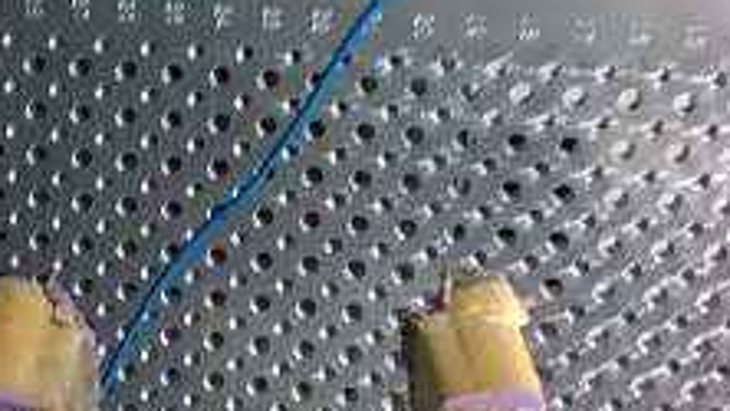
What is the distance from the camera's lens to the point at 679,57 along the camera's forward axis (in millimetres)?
390

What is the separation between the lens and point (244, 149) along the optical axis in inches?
16.27

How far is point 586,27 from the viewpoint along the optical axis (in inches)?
15.27

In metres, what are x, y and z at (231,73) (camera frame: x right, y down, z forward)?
(-0.054, -0.054, 0.398)

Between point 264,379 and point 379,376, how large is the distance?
5.1 cm

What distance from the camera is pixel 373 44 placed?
1.288 feet

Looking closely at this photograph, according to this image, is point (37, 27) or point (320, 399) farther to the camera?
point (320, 399)

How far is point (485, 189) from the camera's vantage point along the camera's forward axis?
40.9 centimetres

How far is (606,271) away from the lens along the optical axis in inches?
16.41

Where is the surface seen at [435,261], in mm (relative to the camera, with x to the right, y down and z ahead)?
(29, 23, 419)

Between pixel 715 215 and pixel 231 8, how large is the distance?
20.6cm

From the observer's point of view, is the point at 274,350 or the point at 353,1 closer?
the point at 353,1

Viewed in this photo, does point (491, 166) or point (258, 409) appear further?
point (258, 409)

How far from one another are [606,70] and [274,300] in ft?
0.539

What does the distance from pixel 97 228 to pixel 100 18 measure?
9.2 centimetres

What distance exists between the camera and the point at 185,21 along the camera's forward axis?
1.289ft

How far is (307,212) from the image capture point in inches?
16.33
